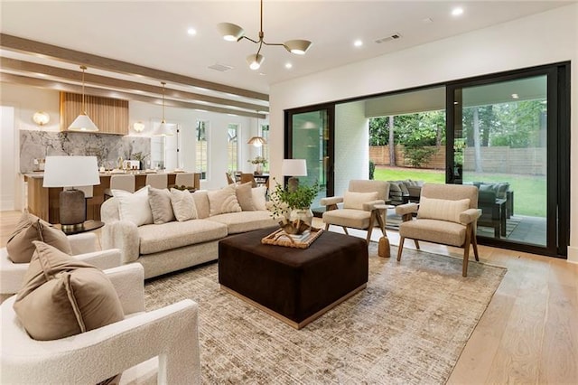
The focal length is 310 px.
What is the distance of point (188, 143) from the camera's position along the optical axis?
10.5 m

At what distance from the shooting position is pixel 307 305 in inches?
88.4

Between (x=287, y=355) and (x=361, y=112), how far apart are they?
7209mm

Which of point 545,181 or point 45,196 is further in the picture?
point 45,196

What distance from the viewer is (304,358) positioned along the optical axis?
187 centimetres

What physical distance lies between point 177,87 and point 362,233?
5912 mm

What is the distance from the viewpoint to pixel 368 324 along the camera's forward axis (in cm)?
226

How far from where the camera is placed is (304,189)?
285 cm

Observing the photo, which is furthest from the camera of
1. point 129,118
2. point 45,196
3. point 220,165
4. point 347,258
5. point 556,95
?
point 220,165

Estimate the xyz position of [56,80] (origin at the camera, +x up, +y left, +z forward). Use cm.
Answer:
(253, 527, 696)

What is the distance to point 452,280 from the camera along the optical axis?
10.2 ft

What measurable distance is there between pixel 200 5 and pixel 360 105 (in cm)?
523

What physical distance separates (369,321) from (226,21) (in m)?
4.06

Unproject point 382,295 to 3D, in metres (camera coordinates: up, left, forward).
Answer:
(-0.92, -0.84, 2.75)

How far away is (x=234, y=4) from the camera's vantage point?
3.71 metres

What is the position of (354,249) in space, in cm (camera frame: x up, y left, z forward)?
(-51, -58, 273)

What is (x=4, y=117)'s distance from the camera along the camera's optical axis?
23.7 ft

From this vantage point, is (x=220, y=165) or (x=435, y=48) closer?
(x=435, y=48)

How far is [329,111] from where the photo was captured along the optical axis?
640 cm

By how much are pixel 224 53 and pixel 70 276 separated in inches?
201

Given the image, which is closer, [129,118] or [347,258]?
[347,258]

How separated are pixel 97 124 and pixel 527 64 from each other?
906 centimetres

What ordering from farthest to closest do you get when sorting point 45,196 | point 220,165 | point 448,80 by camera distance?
point 220,165
point 45,196
point 448,80
